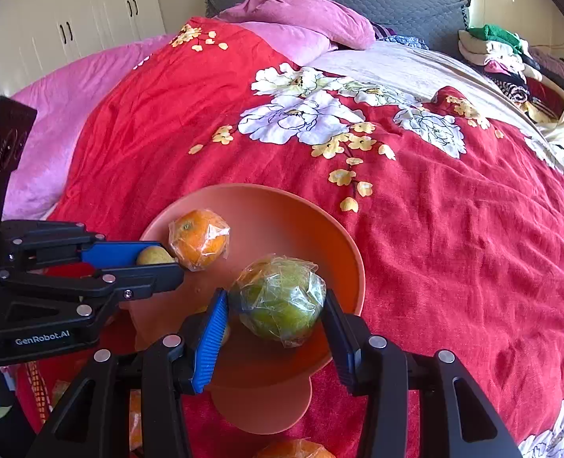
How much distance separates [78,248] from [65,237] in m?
0.013

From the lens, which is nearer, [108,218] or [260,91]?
[108,218]

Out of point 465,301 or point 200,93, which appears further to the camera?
point 200,93

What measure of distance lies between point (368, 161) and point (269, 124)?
0.129 m

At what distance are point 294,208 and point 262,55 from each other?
37.3cm

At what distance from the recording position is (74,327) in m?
0.060

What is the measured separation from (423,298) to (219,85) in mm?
390

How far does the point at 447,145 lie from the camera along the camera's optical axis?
0.767ft

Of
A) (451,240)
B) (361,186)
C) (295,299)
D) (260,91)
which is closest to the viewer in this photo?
(295,299)

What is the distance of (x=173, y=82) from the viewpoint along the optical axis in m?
0.289

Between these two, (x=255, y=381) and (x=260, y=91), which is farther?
(x=260, y=91)

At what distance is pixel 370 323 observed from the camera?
12.2 cm

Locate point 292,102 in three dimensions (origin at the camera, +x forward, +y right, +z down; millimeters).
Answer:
(327, 16, -190)

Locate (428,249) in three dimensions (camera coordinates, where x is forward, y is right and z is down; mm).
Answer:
(153, 107, 15)

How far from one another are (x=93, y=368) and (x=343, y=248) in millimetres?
135

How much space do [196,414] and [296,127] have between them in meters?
0.279

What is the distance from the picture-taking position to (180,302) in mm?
145

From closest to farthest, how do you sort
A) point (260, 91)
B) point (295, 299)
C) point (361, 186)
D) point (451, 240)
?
point (295, 299), point (451, 240), point (361, 186), point (260, 91)

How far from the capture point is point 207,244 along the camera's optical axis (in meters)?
0.149

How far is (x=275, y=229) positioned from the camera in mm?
168

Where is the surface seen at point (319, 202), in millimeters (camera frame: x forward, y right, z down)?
(193, 30, -21)

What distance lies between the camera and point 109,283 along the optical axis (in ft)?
0.301

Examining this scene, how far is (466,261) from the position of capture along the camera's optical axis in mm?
137
